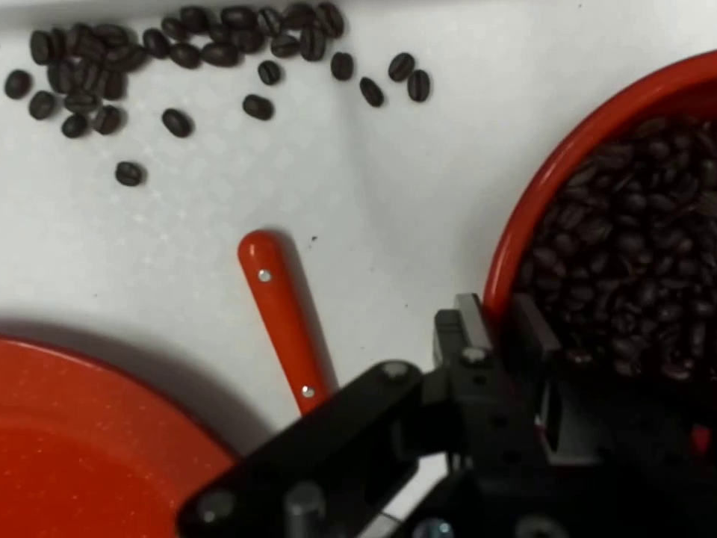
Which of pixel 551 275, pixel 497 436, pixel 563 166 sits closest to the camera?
pixel 497 436

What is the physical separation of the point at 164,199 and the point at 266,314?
0.059m

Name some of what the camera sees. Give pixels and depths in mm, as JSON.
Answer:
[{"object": "red plate", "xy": [24, 449], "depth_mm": 240}, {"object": "red handle", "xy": [283, 320], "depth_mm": 214}]

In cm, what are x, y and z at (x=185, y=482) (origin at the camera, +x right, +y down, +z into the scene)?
(-6.9, 8.6, 22.5)

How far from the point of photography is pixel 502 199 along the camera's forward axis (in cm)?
21.2

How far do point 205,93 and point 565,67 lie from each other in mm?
133

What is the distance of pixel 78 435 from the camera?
233 mm

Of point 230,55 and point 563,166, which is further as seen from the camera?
point 230,55

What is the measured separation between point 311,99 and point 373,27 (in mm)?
34

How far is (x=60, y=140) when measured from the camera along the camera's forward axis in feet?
0.699

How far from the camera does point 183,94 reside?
0.207 metres

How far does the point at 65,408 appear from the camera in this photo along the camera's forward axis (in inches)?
8.63

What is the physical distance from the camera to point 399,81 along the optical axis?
201 millimetres

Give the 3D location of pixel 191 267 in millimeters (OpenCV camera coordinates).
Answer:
(-66, -1, 223)

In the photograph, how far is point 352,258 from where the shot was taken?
220mm

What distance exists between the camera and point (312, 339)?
228 millimetres

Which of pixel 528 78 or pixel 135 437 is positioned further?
pixel 135 437

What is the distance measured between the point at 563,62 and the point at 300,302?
13.6 cm
